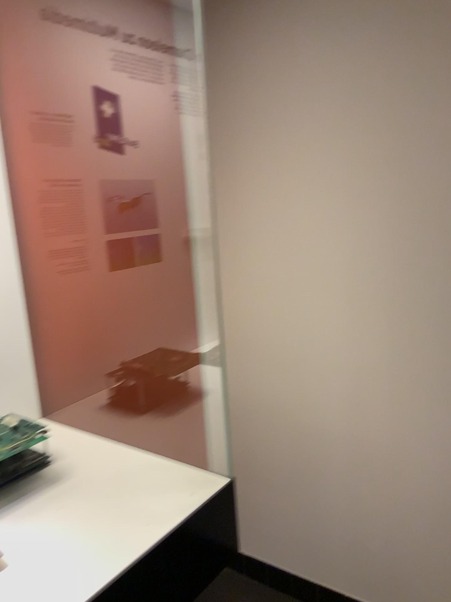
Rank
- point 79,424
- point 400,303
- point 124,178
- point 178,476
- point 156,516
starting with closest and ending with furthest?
point 156,516, point 178,476, point 79,424, point 400,303, point 124,178

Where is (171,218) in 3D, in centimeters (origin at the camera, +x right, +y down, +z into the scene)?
(-18, -27, 164)

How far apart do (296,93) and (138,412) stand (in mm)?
995

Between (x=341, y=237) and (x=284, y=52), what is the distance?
55cm

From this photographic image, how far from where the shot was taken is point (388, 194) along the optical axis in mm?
1340

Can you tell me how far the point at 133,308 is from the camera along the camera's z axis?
1.57 meters

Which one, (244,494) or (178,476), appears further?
(244,494)

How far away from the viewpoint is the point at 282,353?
64.6 inches

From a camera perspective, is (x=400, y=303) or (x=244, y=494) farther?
(x=244, y=494)

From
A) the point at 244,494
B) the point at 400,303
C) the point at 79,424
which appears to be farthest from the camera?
the point at 244,494

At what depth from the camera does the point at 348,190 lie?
140cm

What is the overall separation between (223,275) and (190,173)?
50cm

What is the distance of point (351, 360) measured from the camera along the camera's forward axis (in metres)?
1.50

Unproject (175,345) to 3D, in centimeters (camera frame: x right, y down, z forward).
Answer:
(-17, 15, 171)

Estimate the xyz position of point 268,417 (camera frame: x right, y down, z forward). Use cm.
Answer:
(15, 40, 173)

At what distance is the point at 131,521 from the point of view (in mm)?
798

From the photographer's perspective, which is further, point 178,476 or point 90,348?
point 90,348

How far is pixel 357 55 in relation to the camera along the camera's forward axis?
131 centimetres

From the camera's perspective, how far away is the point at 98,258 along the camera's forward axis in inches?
55.4

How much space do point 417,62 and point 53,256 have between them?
1.03m

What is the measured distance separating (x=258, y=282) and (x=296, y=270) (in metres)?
0.15

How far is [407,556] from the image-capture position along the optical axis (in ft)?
5.00

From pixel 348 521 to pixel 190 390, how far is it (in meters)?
0.71
